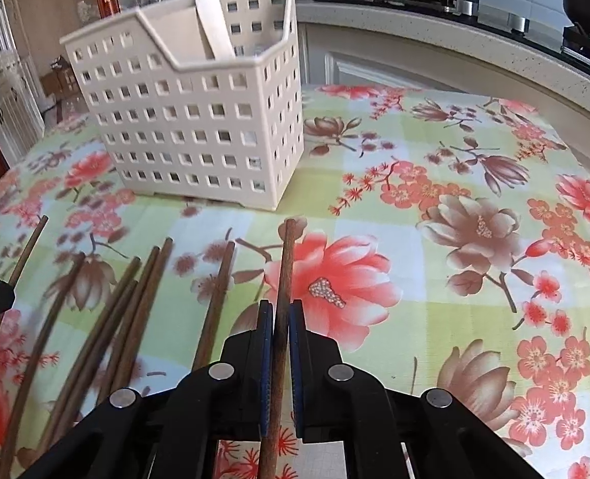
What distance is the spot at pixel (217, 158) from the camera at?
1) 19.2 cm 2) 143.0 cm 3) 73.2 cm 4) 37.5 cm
1
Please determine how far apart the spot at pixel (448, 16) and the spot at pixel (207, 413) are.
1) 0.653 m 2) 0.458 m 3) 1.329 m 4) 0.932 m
1
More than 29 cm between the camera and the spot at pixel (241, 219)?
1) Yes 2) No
2
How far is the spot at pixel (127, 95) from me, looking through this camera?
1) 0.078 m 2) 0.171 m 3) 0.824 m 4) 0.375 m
2
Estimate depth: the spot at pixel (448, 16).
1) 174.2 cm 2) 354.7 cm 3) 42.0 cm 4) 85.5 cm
3
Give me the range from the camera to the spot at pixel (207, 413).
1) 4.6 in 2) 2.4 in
2
